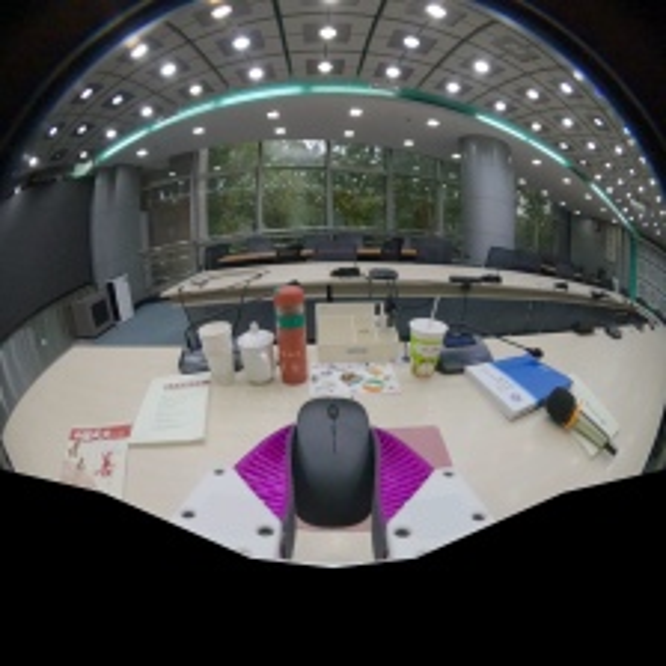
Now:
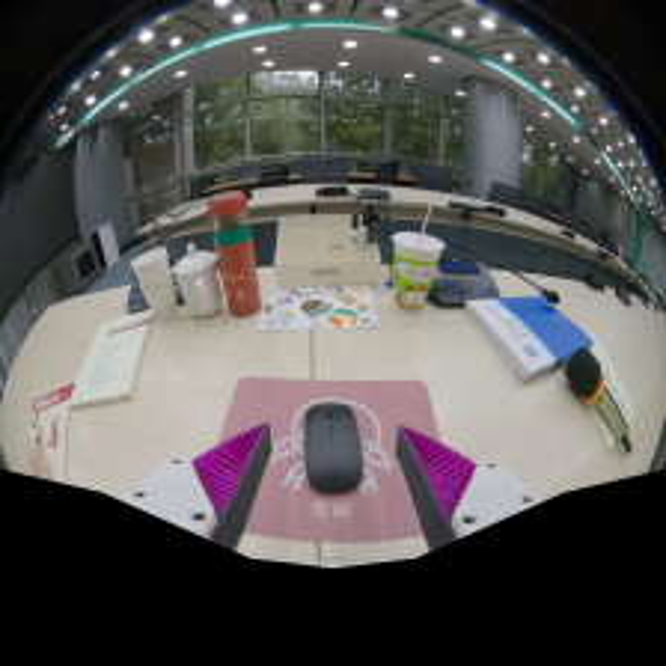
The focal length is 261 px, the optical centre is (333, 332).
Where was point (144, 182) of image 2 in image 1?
[157, 242]
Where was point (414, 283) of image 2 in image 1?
[426, 358]
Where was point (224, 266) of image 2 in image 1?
[283, 344]
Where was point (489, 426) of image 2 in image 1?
[485, 451]
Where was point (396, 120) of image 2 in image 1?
[397, 188]
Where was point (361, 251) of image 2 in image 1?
[383, 333]
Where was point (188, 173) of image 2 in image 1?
[202, 240]
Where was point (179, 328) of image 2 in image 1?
[239, 390]
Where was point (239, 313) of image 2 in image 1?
[291, 382]
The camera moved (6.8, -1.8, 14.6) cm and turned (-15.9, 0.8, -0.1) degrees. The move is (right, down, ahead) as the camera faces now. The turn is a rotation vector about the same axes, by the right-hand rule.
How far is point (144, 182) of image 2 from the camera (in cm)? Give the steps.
Same point in image 1: (157, 242)
Lens distortion: too large to triangulate
Depth ≈ 337.3 cm
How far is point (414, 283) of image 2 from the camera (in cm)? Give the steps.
Same point in image 1: (426, 358)
Lens distortion: small
With the camera's turn undone = (426, 358) rotated by (15.9, -0.8, 0.1) degrees = (423, 285)
Parallax in x = 423 - 414 = 9 px, too small to triangulate
Depth ≈ 42.6 cm
